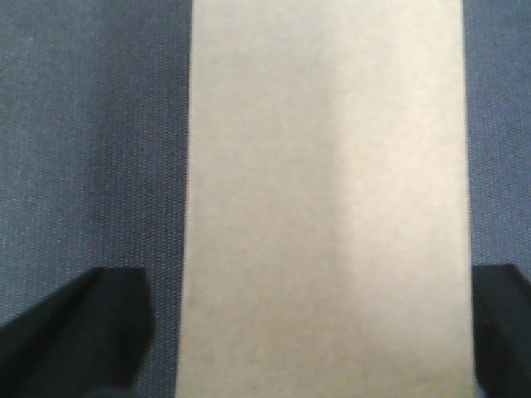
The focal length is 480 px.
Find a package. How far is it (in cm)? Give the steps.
Location: (324, 143)
Edge pixels: (187, 180), (467, 180)
Span in the image = 467 − 187 = 280 px
Physical span ≈ 4.8 cm
Depth = focal length × physical span ÷ span in the image = 480 × 4.8 ÷ 280 = 8.2 cm
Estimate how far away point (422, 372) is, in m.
0.08
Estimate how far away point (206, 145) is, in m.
0.09
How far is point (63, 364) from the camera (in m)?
0.07
